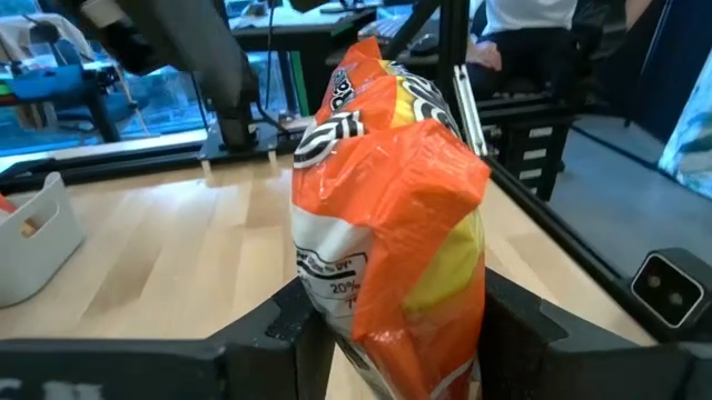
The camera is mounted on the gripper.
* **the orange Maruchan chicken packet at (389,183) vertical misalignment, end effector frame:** 0.037 metres up
